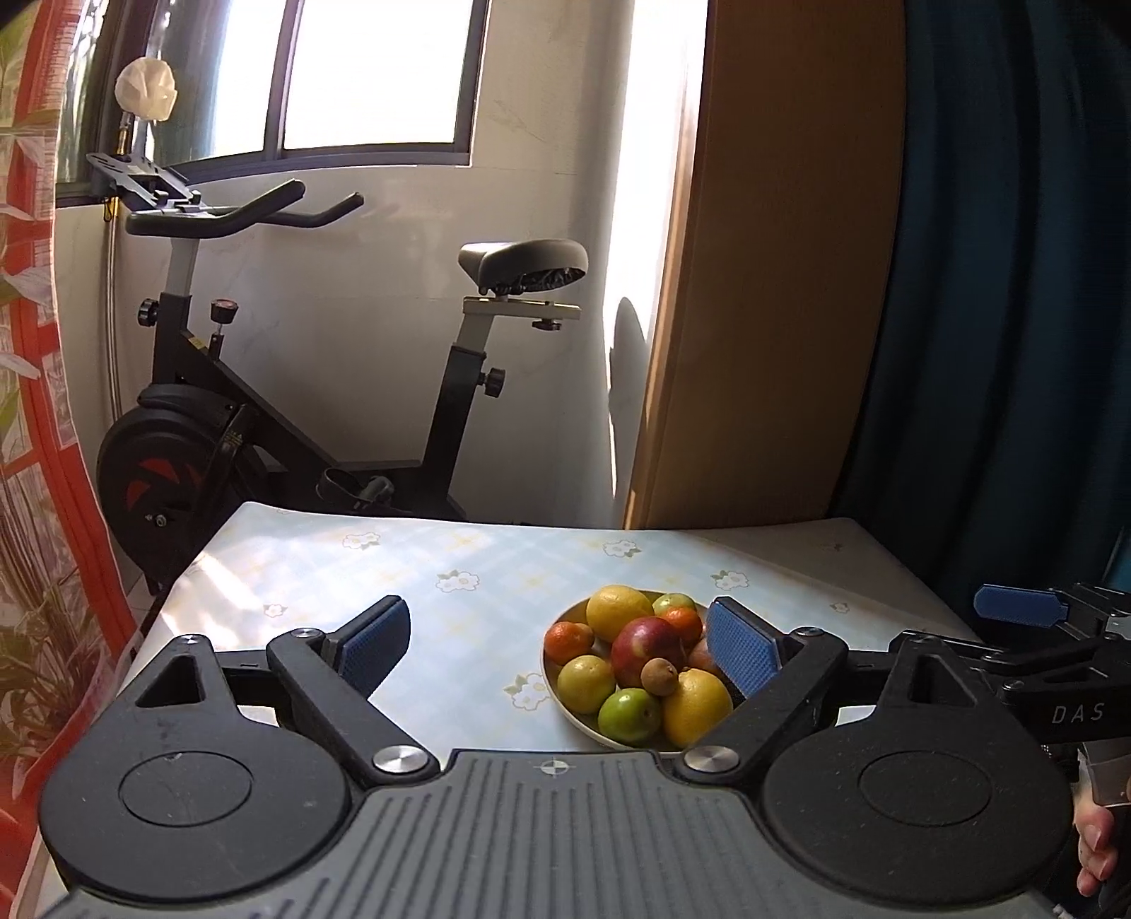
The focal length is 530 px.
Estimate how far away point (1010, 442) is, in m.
0.490
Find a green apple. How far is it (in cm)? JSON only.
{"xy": [630, 716], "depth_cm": 34.6}
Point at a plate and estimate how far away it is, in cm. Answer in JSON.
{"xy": [587, 722], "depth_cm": 38.2}
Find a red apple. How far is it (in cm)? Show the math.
Position in the image: (645, 640)
Endpoints: (610, 662), (680, 639)
Apparent size = √((680 − 610)² + (662 − 639)²) = 74 px
Actual size ≈ 5.7 cm
Depth = focal length × actual size ÷ apparent size = 530 × 5.7 ÷ 74 = 40.8 cm
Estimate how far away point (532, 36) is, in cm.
85.2
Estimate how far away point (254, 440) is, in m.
0.887
